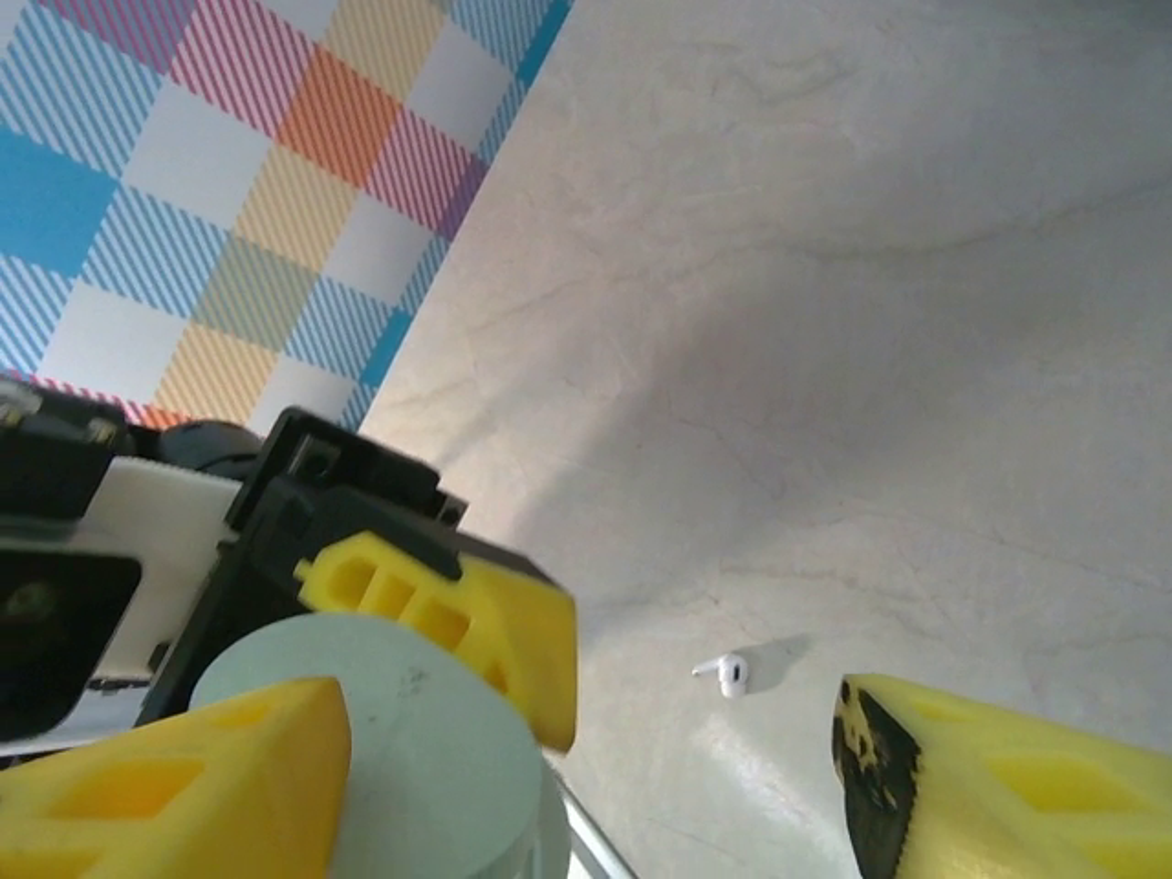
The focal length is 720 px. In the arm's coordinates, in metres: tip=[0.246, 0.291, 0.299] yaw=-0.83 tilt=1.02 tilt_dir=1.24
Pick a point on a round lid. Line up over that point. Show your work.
Round lid: at (368, 751)
Where the gripper would land: (1012, 725)
Error right in the image: about -0.027 m
Error up in the image: about -0.004 m
Image right, in the arm's axes = (cos(yaw), sin(yaw)) = (cos(-0.83), sin(-0.83)) = (0.675, -0.738)
Image up, in the arm's axes = (-sin(yaw), cos(yaw)) = (0.738, 0.675)
Move = error right * image right + error up * image up = -0.027 * (0.675, -0.738) + (-0.004) * (0.738, 0.675) = (-0.021, 0.017) m
Goal = tip + move = (0.246, 0.291) + (-0.021, 0.017) = (0.225, 0.308) m
Distance to move = sqrt((-0.021)^2 + 0.017^2) = 0.027 m
Already lined up (within 0.02 m)? 0.027 >= 0.02, so no
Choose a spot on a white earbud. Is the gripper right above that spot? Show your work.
White earbud: at (731, 676)
Where the gripper would land: (1012, 725)
Error right in the image: about -0.126 m
Error up in the image: about 0.027 m
Image right, in the arm's axes = (cos(yaw), sin(yaw)) = (cos(-0.83), sin(-0.83)) = (0.675, -0.738)
Image up, in the arm's axes = (-sin(yaw), cos(yaw)) = (0.738, 0.675)
Move = error right * image right + error up * image up = -0.126 * (0.675, -0.738) + 0.027 * (0.738, 0.675) = (-0.065, 0.111) m
Goal = tip + move = (0.246, 0.291) + (-0.065, 0.111) = (0.181, 0.402) m
Distance to move = sqrt((-0.065)^2 + 0.111^2) = 0.129 m
Lined up (within 0.02 m)? 0.129 >= 0.02, so no
